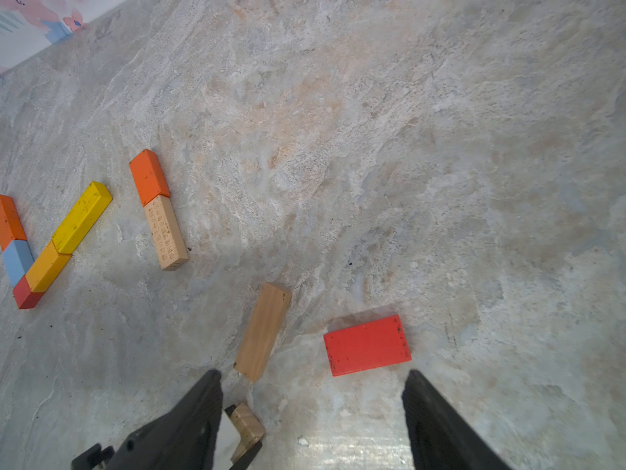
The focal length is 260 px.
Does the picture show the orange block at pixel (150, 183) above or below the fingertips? above
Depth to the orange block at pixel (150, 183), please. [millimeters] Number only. 296
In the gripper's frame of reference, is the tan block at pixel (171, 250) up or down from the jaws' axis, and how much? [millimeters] 47 down
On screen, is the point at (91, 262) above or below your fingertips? above
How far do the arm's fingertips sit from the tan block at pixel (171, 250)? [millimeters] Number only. 233
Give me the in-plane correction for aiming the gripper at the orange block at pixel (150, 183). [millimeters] 187 left, 4 up
